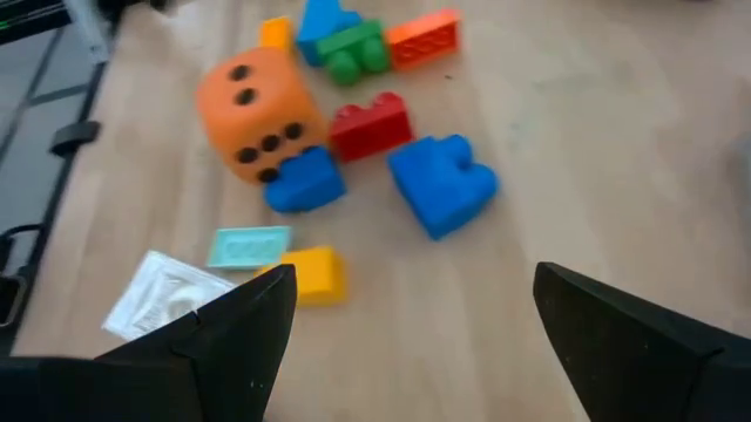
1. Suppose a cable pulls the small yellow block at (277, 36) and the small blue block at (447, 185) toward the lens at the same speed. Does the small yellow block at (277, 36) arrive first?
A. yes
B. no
B
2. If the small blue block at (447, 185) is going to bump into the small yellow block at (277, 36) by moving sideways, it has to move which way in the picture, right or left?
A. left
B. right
A
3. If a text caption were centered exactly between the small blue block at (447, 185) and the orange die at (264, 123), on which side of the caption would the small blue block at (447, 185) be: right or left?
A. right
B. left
A
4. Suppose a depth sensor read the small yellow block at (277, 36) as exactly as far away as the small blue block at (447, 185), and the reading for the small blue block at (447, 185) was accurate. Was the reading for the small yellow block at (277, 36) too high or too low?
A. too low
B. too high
A
